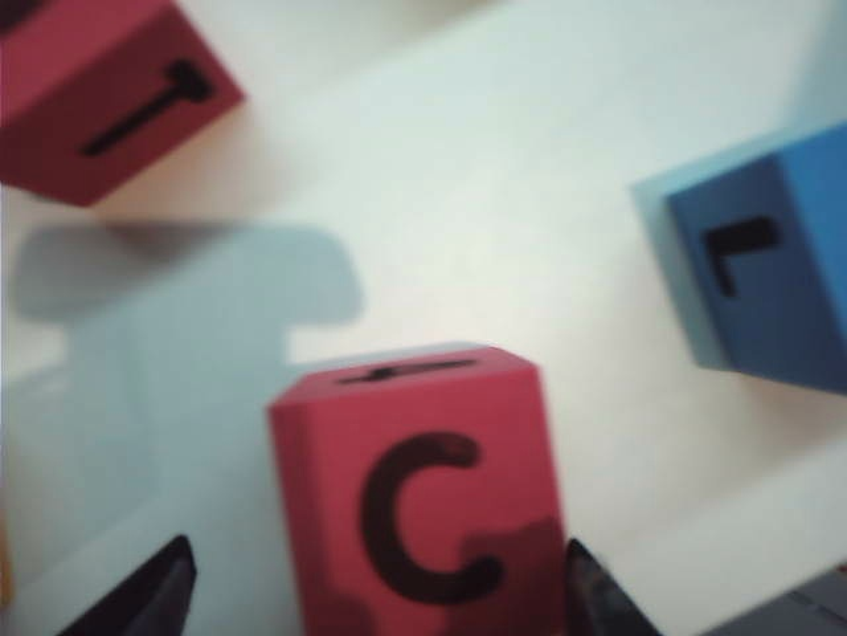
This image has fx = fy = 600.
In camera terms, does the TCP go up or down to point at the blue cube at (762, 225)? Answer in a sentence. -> Going by the hand-eye camera, the hand must shift toward the blue cube at (762, 225) up.
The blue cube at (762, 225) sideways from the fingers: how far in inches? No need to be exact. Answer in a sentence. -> Compared with the fingertips, the blue cube at (762, 225) sits off to the side by 3 in right.
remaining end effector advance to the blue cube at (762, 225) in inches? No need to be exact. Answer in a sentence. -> The remaining forward travel before the fingers are even with the blue cube at (762, 225) is 2 in.
